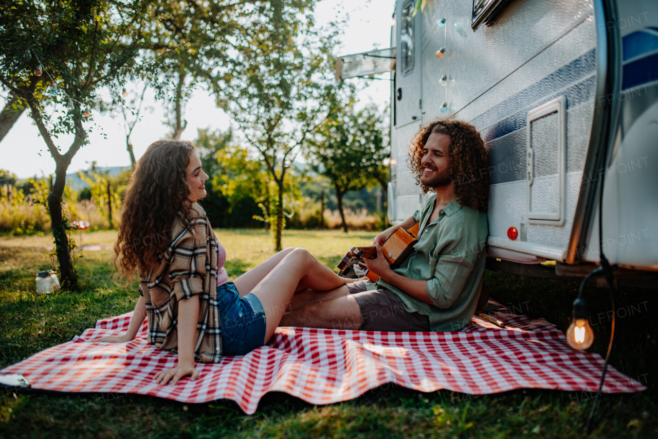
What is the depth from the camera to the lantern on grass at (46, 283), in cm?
425.4
